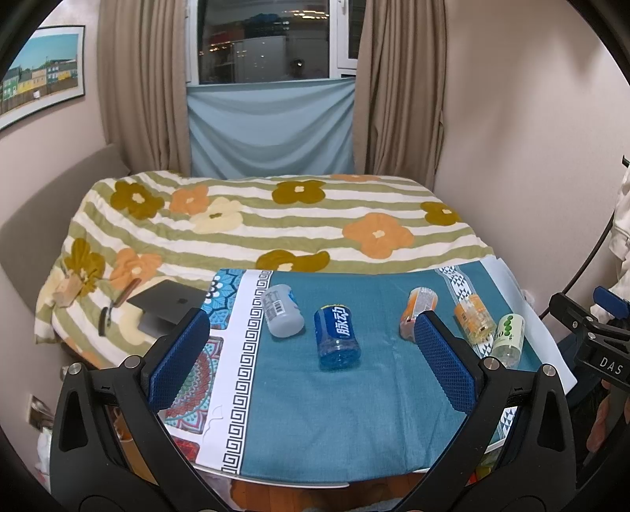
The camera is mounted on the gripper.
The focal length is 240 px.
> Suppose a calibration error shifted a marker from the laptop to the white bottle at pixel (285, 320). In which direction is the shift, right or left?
right
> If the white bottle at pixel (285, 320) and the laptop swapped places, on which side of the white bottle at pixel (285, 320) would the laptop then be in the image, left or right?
right
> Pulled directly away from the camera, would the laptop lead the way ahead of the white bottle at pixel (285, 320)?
yes
